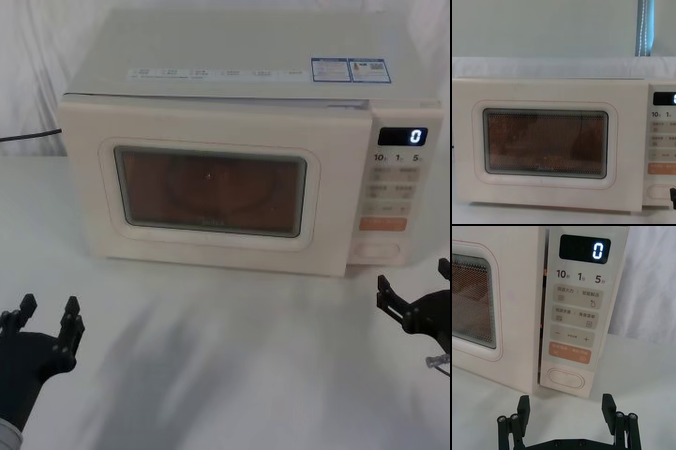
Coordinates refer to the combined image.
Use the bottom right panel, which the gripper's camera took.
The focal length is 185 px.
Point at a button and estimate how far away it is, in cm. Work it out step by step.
Location: (566, 379)
Edges: (547, 373), (584, 383)
Span in the image = √((584 − 547)² + (383 − 373)²) = 38 px
True span ≈ 5.6 cm
Distance = focal length × true span ÷ span in the image = 185 × 5.6 ÷ 38 = 27.3 cm
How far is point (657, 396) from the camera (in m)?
0.32
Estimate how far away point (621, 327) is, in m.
0.59
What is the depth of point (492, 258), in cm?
20.9
